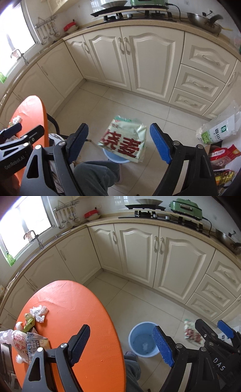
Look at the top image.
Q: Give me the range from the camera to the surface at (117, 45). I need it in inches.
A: ~23.6 in
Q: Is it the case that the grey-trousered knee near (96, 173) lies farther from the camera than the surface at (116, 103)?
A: Nope
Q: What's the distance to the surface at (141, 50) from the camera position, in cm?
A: ~54.5 cm
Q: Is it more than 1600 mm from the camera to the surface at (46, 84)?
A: Nope
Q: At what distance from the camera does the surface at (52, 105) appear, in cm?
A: ~97.5 cm
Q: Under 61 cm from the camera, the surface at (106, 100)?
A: Nope
